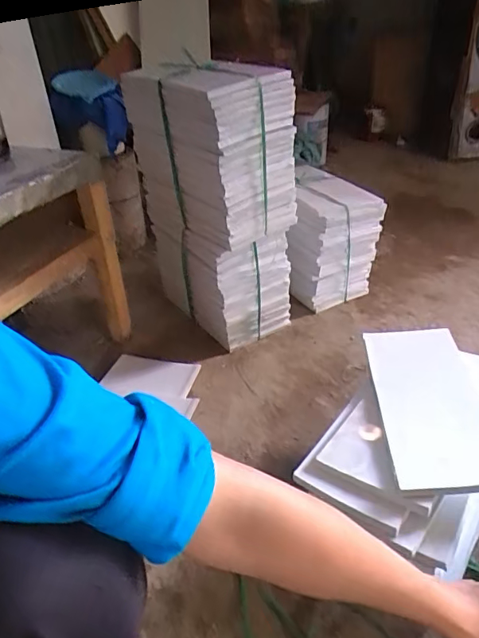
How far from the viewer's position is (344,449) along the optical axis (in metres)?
0.581

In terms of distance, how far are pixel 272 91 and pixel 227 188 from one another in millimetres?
162

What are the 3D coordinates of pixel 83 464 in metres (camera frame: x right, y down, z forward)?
(-0.071, 0.066, 0.219)

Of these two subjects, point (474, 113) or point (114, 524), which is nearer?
point (114, 524)

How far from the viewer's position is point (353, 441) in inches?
23.16

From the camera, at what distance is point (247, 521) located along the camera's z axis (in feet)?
0.910

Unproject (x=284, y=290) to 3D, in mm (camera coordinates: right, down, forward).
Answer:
(90, -56, 964)

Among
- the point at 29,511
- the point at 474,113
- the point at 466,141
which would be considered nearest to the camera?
the point at 29,511

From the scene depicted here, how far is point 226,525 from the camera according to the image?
10.76 inches

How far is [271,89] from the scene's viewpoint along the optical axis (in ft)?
2.453

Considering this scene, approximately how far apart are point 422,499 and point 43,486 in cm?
42.0

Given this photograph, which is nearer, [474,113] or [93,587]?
[93,587]

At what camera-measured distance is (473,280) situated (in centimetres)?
116.9

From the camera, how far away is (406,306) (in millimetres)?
1061

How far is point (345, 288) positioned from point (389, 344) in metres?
0.368

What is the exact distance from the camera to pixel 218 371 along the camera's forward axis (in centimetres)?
92.9

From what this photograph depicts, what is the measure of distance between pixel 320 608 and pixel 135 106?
0.857 m

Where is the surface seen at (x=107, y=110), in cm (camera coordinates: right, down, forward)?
(-33.5, -52.6, 122.0)

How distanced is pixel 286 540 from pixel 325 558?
0.104 ft

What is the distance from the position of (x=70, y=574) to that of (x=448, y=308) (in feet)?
3.322

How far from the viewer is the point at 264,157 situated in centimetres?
80.2

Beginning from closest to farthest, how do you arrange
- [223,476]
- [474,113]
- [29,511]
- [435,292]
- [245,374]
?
[29,511] < [223,476] < [245,374] < [435,292] < [474,113]

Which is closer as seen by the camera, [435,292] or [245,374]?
[245,374]
